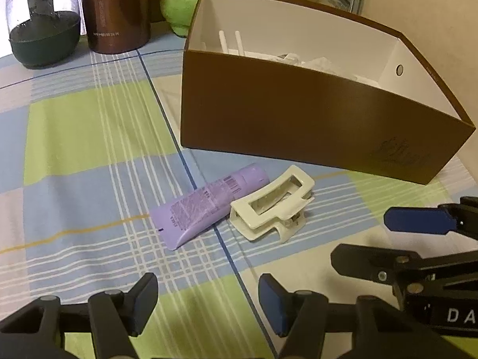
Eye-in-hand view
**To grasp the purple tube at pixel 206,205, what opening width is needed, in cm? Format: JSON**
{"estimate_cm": 3.5}

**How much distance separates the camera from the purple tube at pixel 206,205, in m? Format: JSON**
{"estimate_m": 0.259}

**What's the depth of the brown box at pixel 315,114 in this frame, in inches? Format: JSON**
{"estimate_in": 10.1}

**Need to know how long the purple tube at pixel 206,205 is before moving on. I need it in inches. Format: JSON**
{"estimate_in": 4.3}

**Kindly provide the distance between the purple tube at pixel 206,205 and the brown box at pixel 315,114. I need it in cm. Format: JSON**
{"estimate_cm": 13.5}

